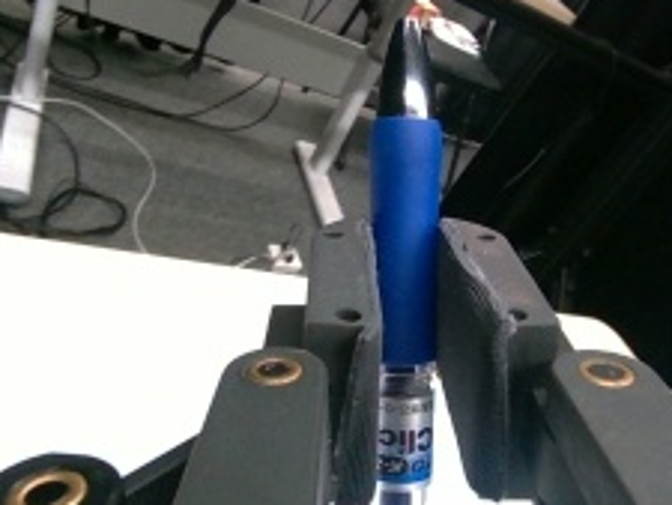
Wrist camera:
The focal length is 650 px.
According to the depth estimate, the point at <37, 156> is 138.2 centimetres from the camera.
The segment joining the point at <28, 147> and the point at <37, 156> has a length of 5.0 centimetres.
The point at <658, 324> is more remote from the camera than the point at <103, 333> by 90.0 centimetres.
